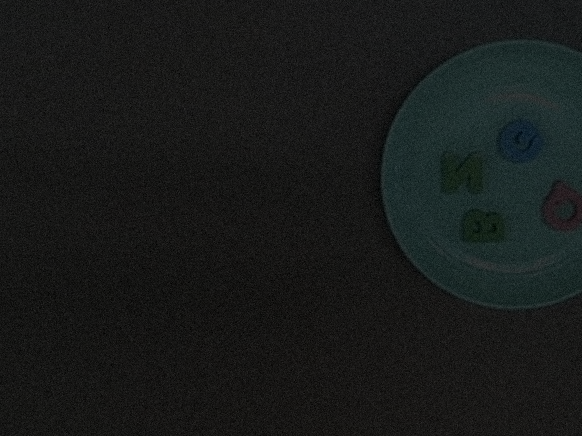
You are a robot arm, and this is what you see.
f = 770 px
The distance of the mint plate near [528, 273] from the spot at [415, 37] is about 0.198 m.
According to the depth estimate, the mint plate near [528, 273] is 0.573 m from the camera.
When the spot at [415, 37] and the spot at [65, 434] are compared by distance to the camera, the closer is the spot at [415, 37].
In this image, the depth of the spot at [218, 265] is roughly 0.615 m.
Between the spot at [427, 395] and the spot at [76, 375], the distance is 0.283 m.
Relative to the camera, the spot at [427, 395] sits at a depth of 0.614 m.
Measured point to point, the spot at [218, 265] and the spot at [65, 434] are 0.196 m apart.
